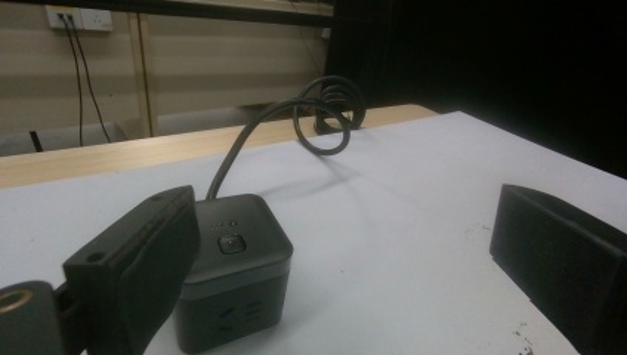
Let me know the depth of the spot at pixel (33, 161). Close to 32.1 cm.
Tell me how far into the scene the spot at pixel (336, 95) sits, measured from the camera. That's 47.5 cm.
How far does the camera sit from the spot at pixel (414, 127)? 51.4 cm or so.
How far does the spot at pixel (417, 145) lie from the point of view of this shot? Roughly 45.5 cm.
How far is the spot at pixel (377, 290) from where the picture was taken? Approximately 22.6 cm.
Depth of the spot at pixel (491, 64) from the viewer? 90.6 cm from the camera.
